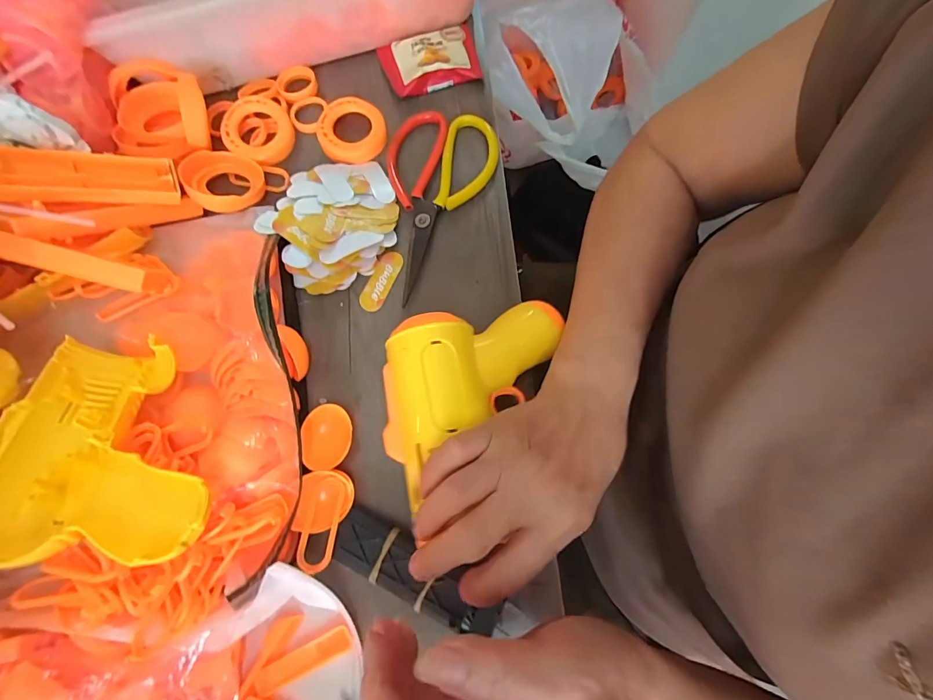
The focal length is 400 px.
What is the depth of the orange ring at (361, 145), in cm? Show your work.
Opposite edges: (315, 130), (387, 130)
Real size ≈ 6.2 cm
Size in pixels = 387 - 315 = 72 px
Depth = focal length * real size / size in pixels = 400 * 6.2 / 72 = 34.4 cm
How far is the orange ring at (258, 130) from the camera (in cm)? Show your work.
Opposite edges: (220, 132), (295, 132)
Real size ≈ 6.4 cm
Size in pixels = 295 - 220 = 75 px
Depth = focal length * real size / size in pixels = 400 * 6.4 / 75 = 34.1 cm
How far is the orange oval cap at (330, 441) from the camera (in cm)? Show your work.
Opposite edges: (327, 403), (327, 470)
Real size ≈ 4.6 cm
Size in pixels = 470 - 403 = 67 px
Depth = focal length * real size / size in pixels = 400 * 4.6 / 67 = 27.5 cm
